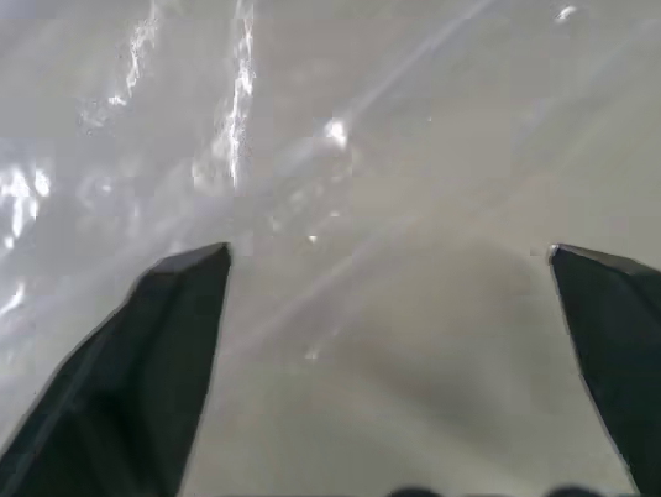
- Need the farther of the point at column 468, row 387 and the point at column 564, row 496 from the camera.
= point at column 468, row 387
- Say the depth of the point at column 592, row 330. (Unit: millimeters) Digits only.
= 85
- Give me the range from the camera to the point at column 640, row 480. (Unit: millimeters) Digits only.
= 70
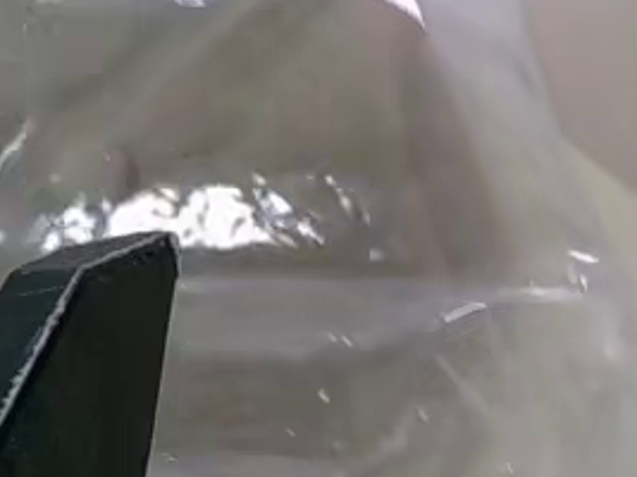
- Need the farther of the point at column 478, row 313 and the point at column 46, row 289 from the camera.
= point at column 478, row 313
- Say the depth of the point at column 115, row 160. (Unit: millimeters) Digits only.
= 235
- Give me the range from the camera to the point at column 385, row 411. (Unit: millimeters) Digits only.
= 200
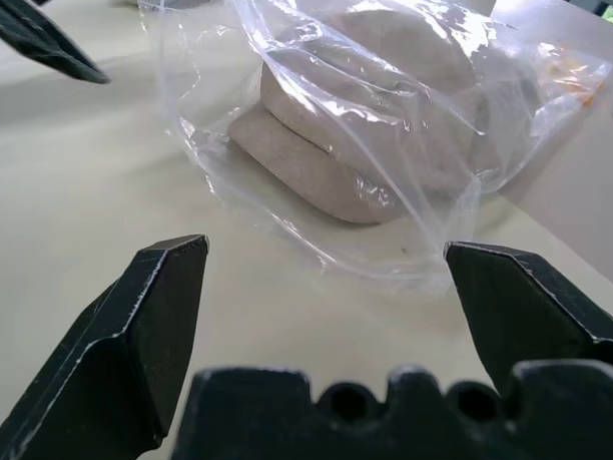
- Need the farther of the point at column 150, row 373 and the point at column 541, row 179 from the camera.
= point at column 541, row 179
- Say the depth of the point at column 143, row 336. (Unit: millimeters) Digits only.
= 61
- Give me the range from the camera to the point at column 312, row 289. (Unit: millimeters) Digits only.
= 165
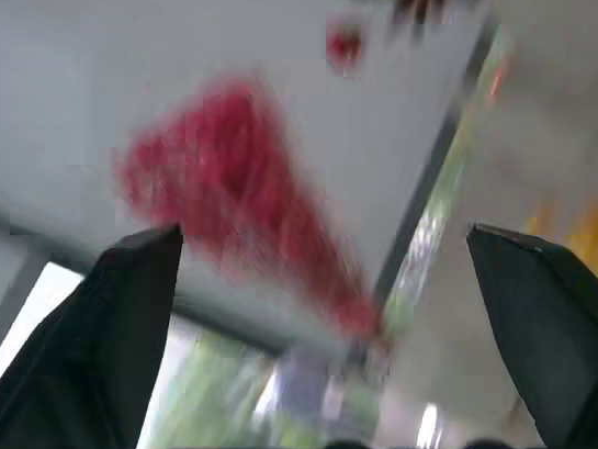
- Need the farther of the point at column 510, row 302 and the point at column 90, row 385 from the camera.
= point at column 510, row 302
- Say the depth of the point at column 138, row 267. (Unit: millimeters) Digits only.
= 77
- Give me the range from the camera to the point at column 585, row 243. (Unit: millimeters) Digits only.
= 255
